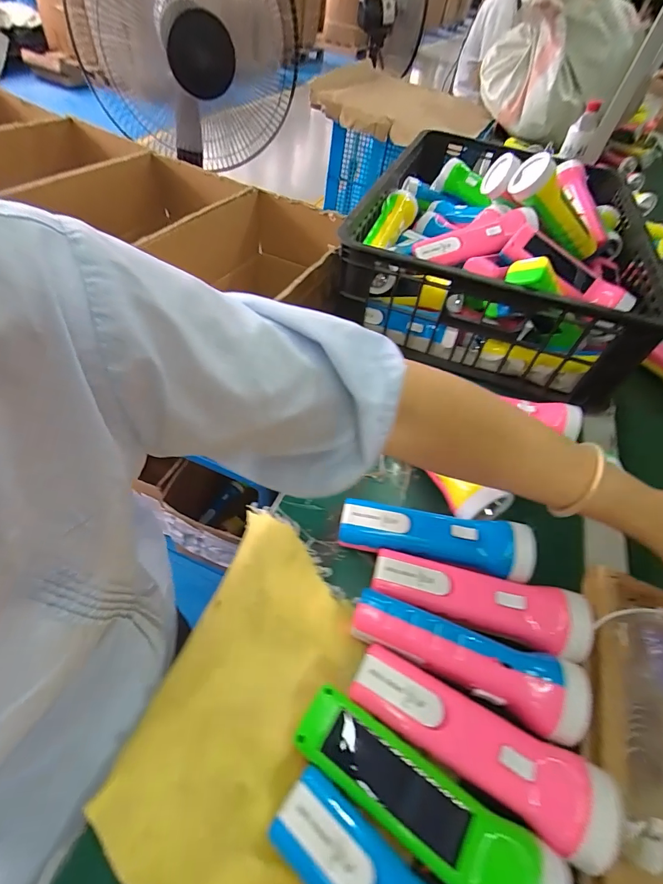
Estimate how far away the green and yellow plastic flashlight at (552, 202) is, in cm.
53.3
